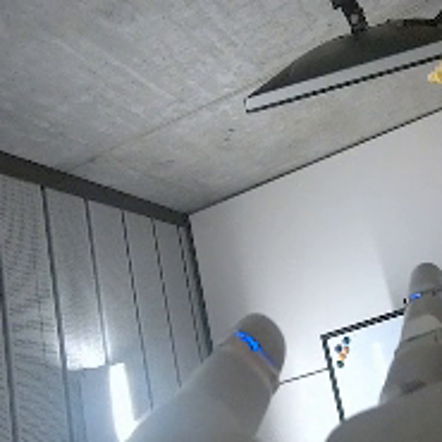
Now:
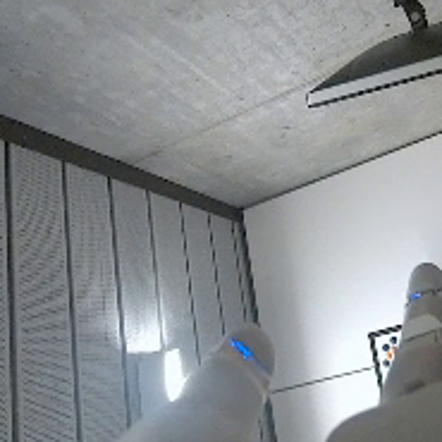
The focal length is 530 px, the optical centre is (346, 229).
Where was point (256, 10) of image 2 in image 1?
[194, 11]
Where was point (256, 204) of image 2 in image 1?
[203, 208]
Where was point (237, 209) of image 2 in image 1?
[183, 214]
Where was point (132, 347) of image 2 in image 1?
[74, 364]
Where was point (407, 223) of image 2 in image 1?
[358, 224]
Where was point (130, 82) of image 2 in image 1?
[61, 86]
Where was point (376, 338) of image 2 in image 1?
[328, 339]
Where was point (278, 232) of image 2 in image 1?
[226, 237]
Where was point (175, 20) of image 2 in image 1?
[107, 21]
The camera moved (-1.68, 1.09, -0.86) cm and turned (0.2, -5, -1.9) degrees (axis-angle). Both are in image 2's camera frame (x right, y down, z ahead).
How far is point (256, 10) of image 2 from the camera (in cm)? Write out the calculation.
Same point in image 1: (194, 11)
Lens distortion: small, but non-square pixels can throw off triangulation
Depth ≈ 145.7 cm
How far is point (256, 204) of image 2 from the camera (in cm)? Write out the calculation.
Same point in image 1: (203, 208)
Lens distortion: small
With the camera's turn undone = (203, 208) rotated by (-0.2, 5, 1.9) degrees = (252, 206)
Disparity in x = 252 - 256 = -4 px, too small to triangulate
Depth ≈ 276.2 cm
